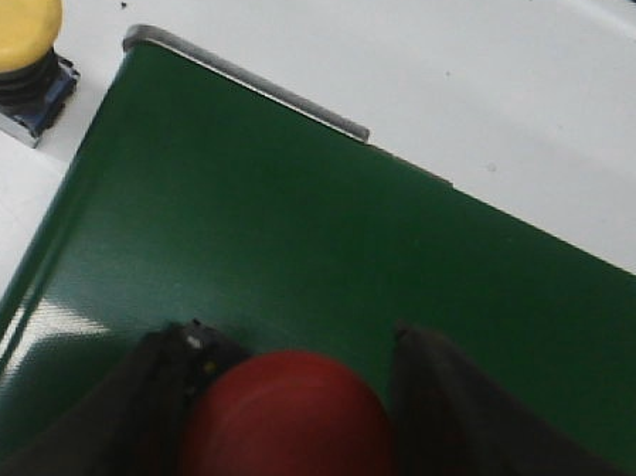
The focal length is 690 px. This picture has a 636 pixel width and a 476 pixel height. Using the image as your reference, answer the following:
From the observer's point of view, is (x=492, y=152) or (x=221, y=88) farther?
(x=492, y=152)

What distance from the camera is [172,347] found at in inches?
4.71

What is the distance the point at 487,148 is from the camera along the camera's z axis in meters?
0.319

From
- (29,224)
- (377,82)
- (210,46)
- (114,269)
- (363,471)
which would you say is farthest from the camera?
(377,82)

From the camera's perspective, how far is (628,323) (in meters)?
0.241

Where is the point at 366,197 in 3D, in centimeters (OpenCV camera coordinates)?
(1.5, -1.3, 22.1)

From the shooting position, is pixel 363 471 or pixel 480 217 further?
pixel 480 217

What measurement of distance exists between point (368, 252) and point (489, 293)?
43 mm

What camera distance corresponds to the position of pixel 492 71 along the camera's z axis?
0.328 meters

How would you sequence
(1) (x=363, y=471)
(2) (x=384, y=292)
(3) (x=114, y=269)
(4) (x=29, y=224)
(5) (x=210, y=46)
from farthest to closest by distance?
(5) (x=210, y=46) > (4) (x=29, y=224) > (2) (x=384, y=292) > (3) (x=114, y=269) > (1) (x=363, y=471)

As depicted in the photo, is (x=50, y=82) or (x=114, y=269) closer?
(x=114, y=269)

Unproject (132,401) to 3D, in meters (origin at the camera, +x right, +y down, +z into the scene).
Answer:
(-0.026, 0.023, 0.096)

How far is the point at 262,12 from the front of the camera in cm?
29.7

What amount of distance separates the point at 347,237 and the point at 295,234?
0.017m

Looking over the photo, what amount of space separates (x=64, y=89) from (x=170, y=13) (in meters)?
0.066

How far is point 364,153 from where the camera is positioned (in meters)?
0.223

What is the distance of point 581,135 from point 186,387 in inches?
10.41

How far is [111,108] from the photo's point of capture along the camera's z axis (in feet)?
0.669

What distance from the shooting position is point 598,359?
23.6cm

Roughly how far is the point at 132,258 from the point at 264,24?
14.3 cm

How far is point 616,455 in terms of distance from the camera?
0.232 meters

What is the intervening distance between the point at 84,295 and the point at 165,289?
0.022 meters

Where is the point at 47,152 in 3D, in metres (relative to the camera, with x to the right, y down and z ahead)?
(-0.102, -0.032, 0.258)
